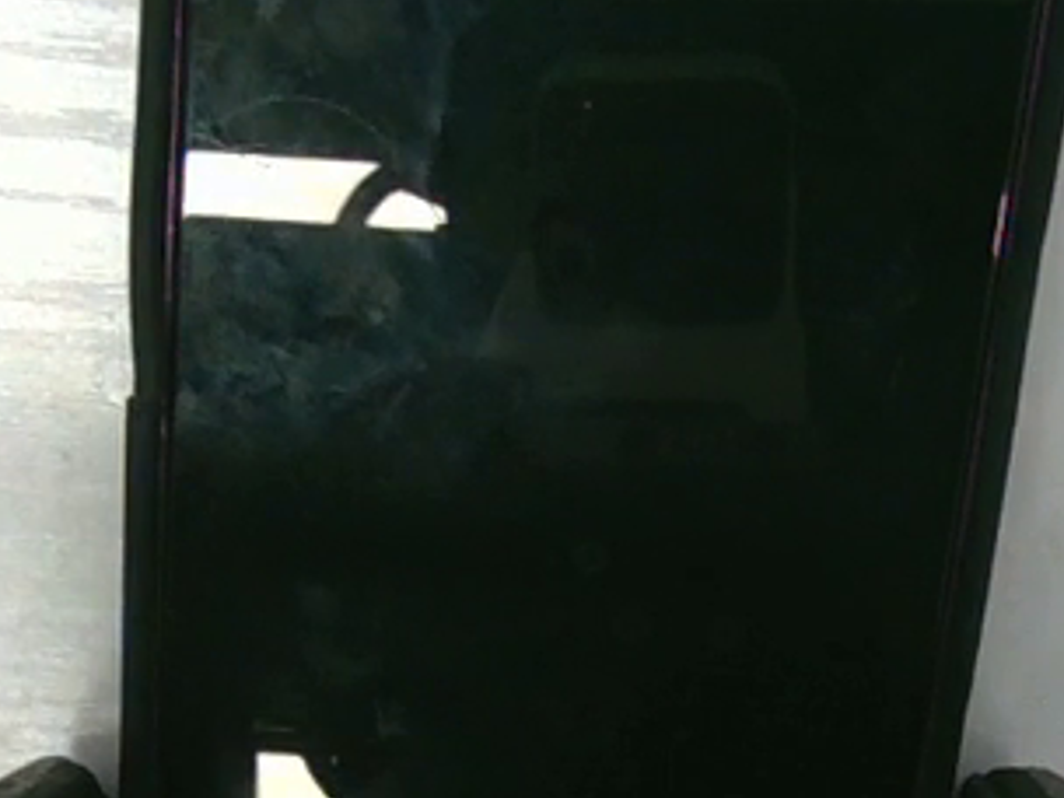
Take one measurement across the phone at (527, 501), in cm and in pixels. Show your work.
Physical span ≈ 7.6 cm
Opposite edges: (127, 482), (994, 525)
Apparent span = √((994 - 127)² + (525 - 482)²) = 868 px
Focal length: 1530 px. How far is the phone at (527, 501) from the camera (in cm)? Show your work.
Depth = focal length × physical span / apparent span = 1530 × 7.6 / 868 = 13.4 cm
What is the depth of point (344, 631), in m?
0.136
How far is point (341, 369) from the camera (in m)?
0.131
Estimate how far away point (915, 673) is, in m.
0.136
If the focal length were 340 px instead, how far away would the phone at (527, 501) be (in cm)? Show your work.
Depth = focal length × physical span / apparent span = 340 × 7.6 / 868 = 3.0 cm
